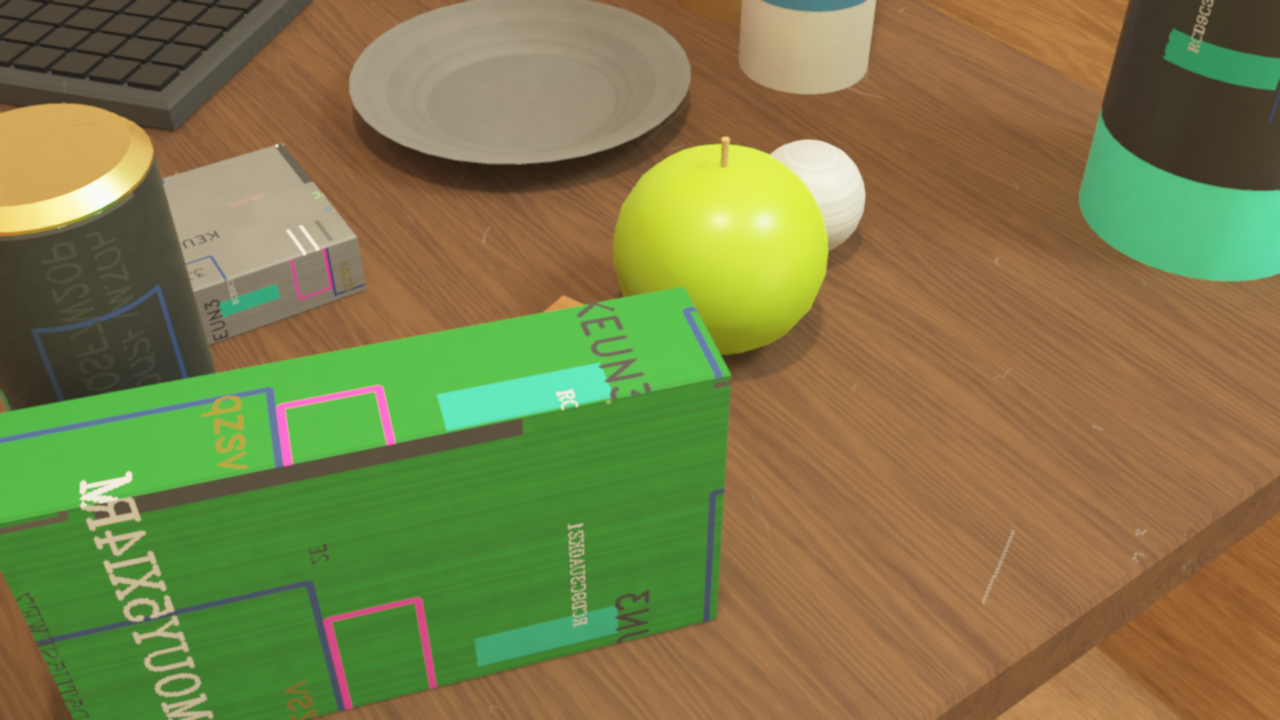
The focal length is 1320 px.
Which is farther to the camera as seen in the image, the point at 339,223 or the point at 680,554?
the point at 339,223

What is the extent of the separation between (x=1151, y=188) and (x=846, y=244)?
0.367ft

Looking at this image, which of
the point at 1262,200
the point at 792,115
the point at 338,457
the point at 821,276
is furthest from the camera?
the point at 792,115

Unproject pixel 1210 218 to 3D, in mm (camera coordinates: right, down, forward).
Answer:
(206, -51, 476)

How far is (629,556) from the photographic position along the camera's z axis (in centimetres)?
34.4

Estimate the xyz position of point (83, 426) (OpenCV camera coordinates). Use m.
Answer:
(-0.126, 0.015, 0.298)

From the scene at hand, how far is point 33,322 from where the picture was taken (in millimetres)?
309

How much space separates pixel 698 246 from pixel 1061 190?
7.82 inches

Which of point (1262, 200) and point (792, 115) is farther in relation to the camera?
point (792, 115)

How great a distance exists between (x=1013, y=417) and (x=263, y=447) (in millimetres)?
252

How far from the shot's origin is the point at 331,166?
55.1 cm

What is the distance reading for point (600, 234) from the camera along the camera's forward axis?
1.687 ft

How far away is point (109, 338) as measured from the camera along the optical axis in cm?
31.8

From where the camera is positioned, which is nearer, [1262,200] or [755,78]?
[1262,200]

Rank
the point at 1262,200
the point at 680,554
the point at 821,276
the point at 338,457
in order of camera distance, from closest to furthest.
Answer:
the point at 338,457, the point at 680,554, the point at 821,276, the point at 1262,200

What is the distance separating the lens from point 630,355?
31.6 centimetres

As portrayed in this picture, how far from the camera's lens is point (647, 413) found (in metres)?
0.312

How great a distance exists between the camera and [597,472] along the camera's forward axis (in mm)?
320

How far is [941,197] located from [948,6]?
617 mm

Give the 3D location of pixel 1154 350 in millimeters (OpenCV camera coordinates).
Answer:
(180, -3, 462)

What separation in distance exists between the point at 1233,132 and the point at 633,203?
0.684ft

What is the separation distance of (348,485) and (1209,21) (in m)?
0.322

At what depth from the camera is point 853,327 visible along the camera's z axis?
0.471m
